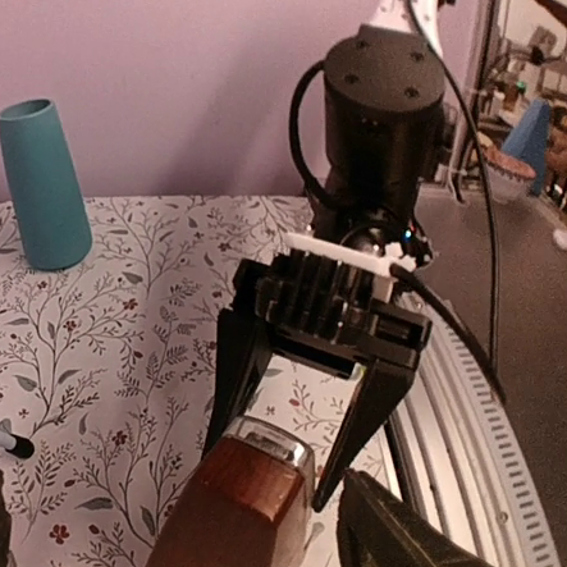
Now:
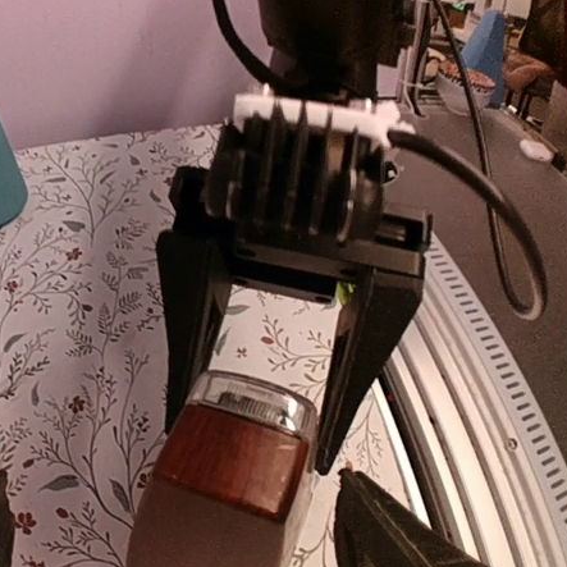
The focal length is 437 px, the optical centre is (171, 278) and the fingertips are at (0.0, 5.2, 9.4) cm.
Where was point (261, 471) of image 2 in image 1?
[267, 489]
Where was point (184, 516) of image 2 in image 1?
[204, 515]
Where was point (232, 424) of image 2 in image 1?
[252, 454]
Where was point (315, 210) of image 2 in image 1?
[318, 324]
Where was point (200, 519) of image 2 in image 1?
[216, 517]
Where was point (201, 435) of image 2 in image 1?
[229, 458]
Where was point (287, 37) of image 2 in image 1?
[344, 167]
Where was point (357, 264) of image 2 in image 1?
[366, 353]
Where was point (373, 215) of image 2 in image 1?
[358, 331]
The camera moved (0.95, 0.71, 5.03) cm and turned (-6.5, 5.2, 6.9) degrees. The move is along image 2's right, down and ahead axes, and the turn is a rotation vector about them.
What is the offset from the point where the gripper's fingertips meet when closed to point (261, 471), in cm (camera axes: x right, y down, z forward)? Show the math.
Same point in image 1: (267, 489)
Lens distortion: too large to triangulate
Estimated depth ≈ 10.3 cm
Right of the camera ≈ 2.3 cm
Down from the camera ≈ 4.9 cm
Offset = (right, down, depth) - fingertips = (2.3, 4.9, 10.3) - (0.0, 5.2, 9.4) = (2.3, -0.3, 0.9) cm
Would closing now pinch that exact spot? maybe
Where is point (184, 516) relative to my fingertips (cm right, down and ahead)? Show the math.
Same point in image 1: (204, 515)
Lens distortion: too large to triangulate
Estimated depth ≈ 10.8 cm
Right of the camera ≈ 0.4 cm
Down from the camera ≈ 6.5 cm
Offset = (right, down, depth) - fingertips = (0.4, 6.5, 10.8) - (0.0, 5.2, 9.4) = (0.4, 1.3, 1.4) cm
Would closing now pinch that exact spot? no
